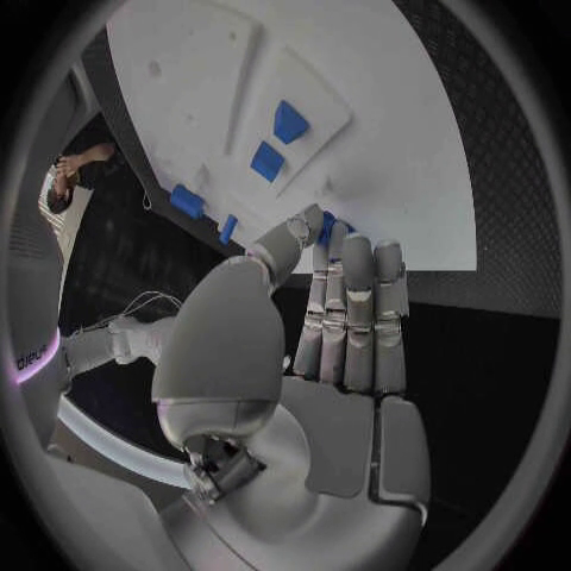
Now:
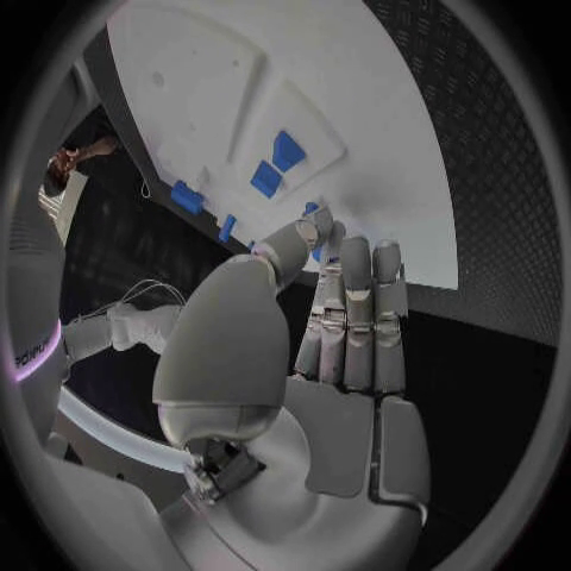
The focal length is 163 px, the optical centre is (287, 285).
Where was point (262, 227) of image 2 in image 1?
[262, 226]
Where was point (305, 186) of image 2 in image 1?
[308, 168]
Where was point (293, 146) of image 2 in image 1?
[295, 117]
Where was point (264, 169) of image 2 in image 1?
[264, 151]
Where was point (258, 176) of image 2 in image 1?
[258, 159]
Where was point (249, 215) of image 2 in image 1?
[249, 214]
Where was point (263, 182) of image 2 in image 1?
[263, 164]
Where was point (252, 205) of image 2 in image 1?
[253, 200]
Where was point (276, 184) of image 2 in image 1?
[277, 167]
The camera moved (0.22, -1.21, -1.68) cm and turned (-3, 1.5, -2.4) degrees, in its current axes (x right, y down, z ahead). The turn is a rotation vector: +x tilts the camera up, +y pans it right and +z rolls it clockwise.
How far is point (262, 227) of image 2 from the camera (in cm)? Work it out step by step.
Same point in image 1: (262, 226)
Lens distortion: too large to triangulate
Estimated depth ≈ 25.2 cm
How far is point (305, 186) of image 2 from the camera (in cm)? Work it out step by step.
Same point in image 1: (308, 168)
Lens distortion: too large to triangulate
Estimated depth ≈ 13.4 cm
